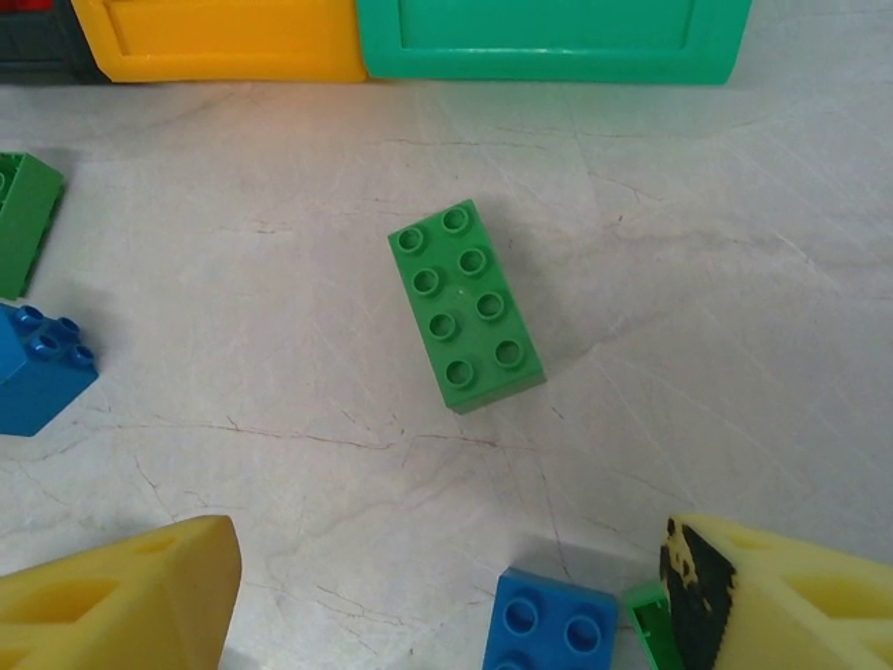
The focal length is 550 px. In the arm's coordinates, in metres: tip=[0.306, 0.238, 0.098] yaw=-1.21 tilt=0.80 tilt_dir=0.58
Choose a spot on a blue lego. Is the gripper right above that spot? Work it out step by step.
Blue lego: at (550, 624)
Where the gripper would land: (508, 530)
Error right in the image ≈ 0.013 m
Error up in the image ≈ -0.023 m
Image right, in the arm's axes = (cos(yaw), sin(yaw)) = (cos(-1.21), sin(-1.21)) = (0.353, -0.936)
Image up, in the arm's axes = (-sin(yaw), cos(yaw)) = (0.936, 0.353)
Move = error right × image right + error up × image up = 0.013 × (0.353, -0.936) + (-0.023) × (0.936, 0.353) = (-0.017, -0.020) m
New position = tip + move = (0.306, 0.238) + (-0.017, -0.020) = (0.289, 0.218) m
Length of the move = √((-0.017)² + (-0.020)²) = 0.026 m
Lined up (within 0.02 m)? 0.026 ≥ 0.02, so no
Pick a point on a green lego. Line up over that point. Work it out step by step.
Green lego: at (482, 352)
Where the gripper would land: (508, 530)
Error right in the image ≈ -0.003 m
Error up in the image ≈ 0.052 m
Image right, in the arm's axes = (cos(yaw), sin(yaw)) = (cos(-1.21), sin(-1.21)) = (0.353, -0.936)
Image up, in the arm's axes = (-sin(yaw), cos(yaw)) = (0.936, 0.353)
Move = error right × image right + error up × image up = -0.003 × (0.353, -0.936) + 0.052 × (0.936, 0.353) = (0.048, 0.021) m
New position = tip + move = (0.306, 0.238) + (0.048, 0.021) = (0.354, 0.259) m
Length of the move = √(0.048² + 0.021²) = 0.052 m
Lined up before the move (within 0.02 m)? 0.052 ≥ 0.02, so no
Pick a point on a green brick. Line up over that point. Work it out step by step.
Green brick: at (646, 603)
Where the gripper would land: (508, 530)
Error right in the image ≈ 0.037 m
Error up in the image ≈ -0.017 m
Image right, in the arm's axes = (cos(yaw), sin(yaw)) = (cos(-1.21), sin(-1.21)) = (0.353, -0.936)
Image up, in the arm's axes = (-sin(yaw), cos(yaw)) = (0.936, 0.353)
Move = error right × image right + error up × image up = 0.037 × (0.353, -0.936) + (-0.017) × (0.936, 0.353) = (-0.003, -0.041) m
New position = tip + move = (0.306, 0.238) + (-0.003, -0.041) = (0.303, 0.197) m
Length of the move = √((-0.003)² + (-0.041)²) = 0.041 m
Lined up before the move (within 0.02 m)? 0.041 ≥ 0.02, so no
